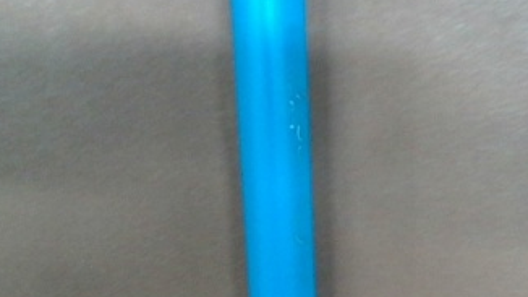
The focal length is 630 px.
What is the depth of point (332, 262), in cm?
15.0
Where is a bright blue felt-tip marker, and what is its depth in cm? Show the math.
Position in the image: (276, 190)
Edge pixels: (244, 203), (313, 201)
Size in pixels = sqrt((313 - 244)^2 + (203 - 201)^2) = 69 px
True size ≈ 1.5 cm
Depth = focal length * true size / size in pixels = 630 * 1.5 / 69 = 13.7 cm
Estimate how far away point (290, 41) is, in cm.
12.4
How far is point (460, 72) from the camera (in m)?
0.139
